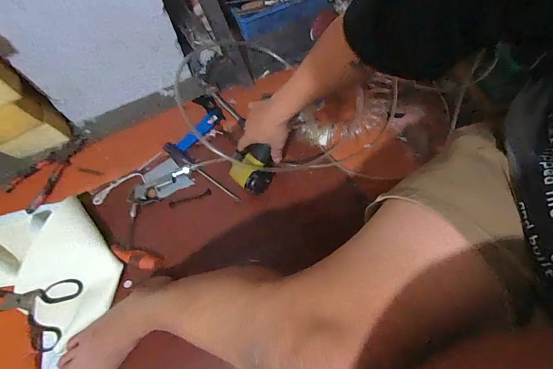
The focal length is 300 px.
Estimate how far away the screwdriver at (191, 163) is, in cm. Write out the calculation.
Edges: (169, 143), (237, 201)
Physical size across the line of sight ≈ 20.6 cm
Size in pixels = √((237 − 169)² + (201 − 143)²) = 89 px
Depth = focal length × physical size / size in pixels = 300 × 20.6 / 89 = 69.4 cm
